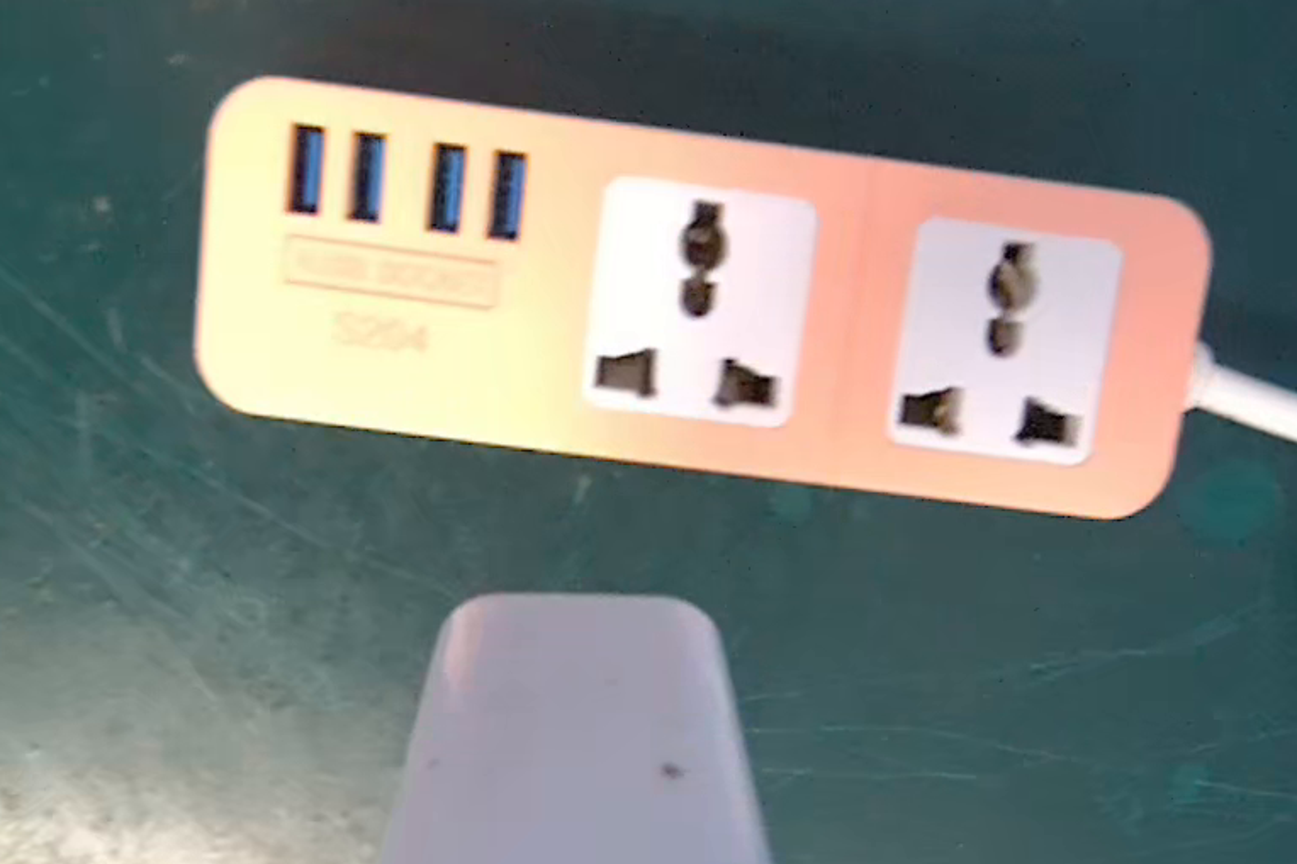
### How long is the matte peach power strip near <467, 269> in actual size? In centimetres, please.
16.0 centimetres.

